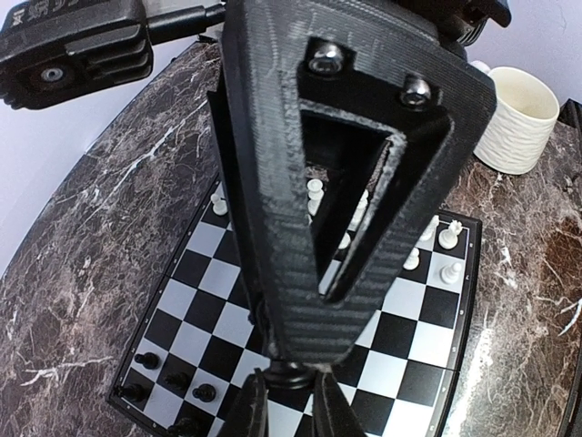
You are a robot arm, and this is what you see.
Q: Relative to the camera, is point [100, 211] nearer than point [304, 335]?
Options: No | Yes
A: No
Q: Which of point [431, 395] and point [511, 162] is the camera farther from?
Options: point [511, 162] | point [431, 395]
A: point [511, 162]
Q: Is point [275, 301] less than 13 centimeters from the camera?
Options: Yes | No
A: Yes
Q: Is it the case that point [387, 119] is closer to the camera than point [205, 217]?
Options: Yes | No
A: Yes
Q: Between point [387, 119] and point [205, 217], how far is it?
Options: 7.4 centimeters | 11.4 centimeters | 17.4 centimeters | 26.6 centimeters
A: 26.6 centimeters
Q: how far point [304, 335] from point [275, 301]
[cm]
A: 1.0 centimeters
